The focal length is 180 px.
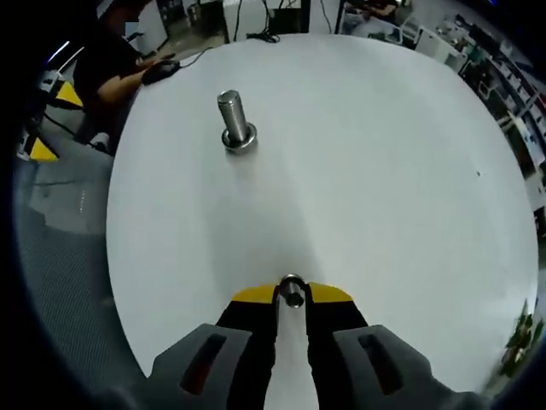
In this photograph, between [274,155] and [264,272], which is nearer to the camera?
[264,272]

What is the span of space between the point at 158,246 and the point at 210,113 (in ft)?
0.571

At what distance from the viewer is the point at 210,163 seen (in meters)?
0.175

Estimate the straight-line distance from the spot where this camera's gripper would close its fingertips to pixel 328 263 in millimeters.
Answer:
30

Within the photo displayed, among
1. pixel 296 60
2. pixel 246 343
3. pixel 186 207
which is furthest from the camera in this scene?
pixel 296 60

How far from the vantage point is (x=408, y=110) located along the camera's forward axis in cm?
20.9

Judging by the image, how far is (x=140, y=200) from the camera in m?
0.162

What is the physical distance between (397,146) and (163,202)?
0.908 ft

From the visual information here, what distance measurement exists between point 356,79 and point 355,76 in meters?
0.013

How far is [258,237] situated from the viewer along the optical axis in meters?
0.150

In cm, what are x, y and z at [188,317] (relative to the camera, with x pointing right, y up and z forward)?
(-8.8, -10.4, 12.4)

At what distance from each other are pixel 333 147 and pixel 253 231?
11.7cm

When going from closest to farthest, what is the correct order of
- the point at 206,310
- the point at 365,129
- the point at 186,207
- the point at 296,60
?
the point at 206,310 → the point at 186,207 → the point at 365,129 → the point at 296,60

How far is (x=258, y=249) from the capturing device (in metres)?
0.146

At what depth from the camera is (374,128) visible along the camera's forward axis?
0.191m

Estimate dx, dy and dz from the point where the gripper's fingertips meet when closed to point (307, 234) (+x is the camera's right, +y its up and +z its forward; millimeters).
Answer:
(8, 29, 23)

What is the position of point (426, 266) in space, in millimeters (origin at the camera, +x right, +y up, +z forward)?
(147, -65, 136)

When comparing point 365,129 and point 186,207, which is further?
point 365,129

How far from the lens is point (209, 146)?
182 mm

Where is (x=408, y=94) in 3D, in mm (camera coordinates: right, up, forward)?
(226, 200, 227)

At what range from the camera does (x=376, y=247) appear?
0.477 ft

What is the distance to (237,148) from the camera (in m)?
0.163

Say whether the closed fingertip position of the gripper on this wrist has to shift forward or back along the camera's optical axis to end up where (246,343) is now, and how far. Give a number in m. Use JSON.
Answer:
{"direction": "back", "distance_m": 0.079}

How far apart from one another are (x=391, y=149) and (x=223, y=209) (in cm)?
19.5

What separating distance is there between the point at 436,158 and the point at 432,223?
0.102m

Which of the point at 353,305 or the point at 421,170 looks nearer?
the point at 353,305

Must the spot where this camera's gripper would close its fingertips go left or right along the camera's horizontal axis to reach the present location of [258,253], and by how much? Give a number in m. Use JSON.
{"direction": "left", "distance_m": 0.033}
